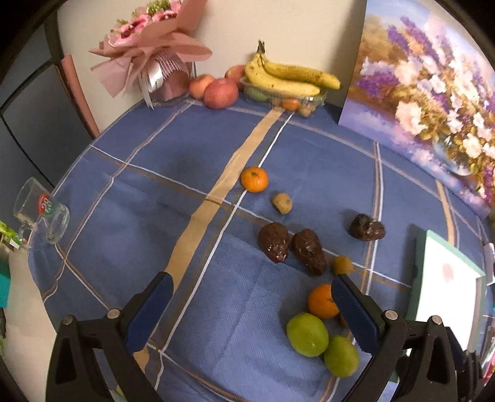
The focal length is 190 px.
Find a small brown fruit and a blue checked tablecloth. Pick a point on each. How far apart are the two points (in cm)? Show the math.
Small brown fruit: at (281, 203), depth ≈ 23.4 cm
Blue checked tablecloth: at (148, 198), depth ≈ 25.5 cm
Offset across the image ≈ 19.3 cm
Depth offset = 25.5 - 23.4 = 2.1 cm
Distance = √(offset across the image² + depth offset²) = √(19.3² + 2.1²) = 19.4 cm
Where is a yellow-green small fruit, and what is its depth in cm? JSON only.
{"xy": [342, 264], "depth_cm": 19.6}
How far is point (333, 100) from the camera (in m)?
0.391
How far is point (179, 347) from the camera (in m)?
0.165
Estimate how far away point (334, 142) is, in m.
0.317
